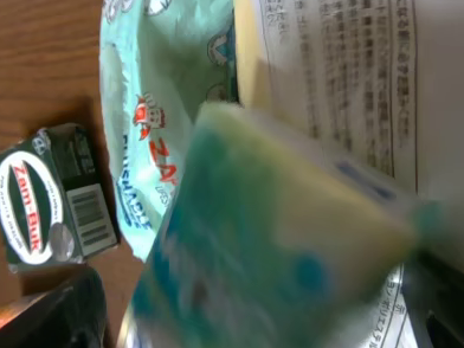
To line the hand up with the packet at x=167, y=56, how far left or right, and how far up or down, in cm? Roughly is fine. Left 2 centimetres, then up 5 centimetres
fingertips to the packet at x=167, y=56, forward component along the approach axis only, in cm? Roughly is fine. 4 centimetres
